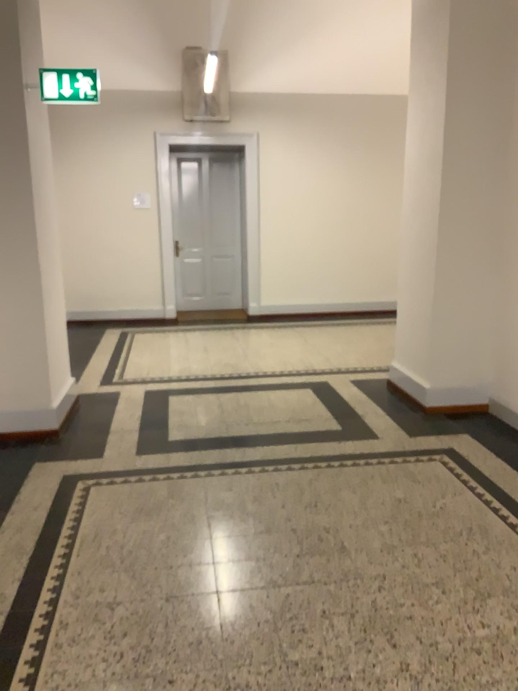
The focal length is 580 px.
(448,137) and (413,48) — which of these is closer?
(448,137)

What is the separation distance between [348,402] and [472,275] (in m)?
1.32

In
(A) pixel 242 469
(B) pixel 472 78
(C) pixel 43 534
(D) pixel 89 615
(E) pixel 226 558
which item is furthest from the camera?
(B) pixel 472 78

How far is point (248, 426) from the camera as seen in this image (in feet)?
13.3

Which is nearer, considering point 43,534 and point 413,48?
point 43,534

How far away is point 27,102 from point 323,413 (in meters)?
2.86

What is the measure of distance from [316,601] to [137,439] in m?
1.91

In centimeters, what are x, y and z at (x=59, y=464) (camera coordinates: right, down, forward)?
(-119, 76, 347)

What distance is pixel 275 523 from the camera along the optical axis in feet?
9.23

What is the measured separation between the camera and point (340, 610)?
220 centimetres

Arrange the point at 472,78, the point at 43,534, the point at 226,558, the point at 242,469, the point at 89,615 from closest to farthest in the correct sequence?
the point at 89,615 < the point at 226,558 < the point at 43,534 < the point at 242,469 < the point at 472,78

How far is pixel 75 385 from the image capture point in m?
4.58

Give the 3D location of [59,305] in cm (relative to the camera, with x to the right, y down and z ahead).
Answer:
(-143, -24, 417)

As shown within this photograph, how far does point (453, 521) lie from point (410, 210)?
2.43 metres

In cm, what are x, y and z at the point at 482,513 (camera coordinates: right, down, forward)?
(113, 88, 290)

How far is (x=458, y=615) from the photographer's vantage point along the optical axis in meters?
2.18

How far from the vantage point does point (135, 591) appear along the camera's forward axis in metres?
2.32

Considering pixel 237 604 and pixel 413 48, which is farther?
pixel 413 48

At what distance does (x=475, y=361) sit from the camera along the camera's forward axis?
14.1 ft

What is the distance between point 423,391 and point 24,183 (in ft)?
10.2

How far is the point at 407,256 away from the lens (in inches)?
176

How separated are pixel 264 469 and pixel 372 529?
2.75ft

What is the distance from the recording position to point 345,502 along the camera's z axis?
3.02m
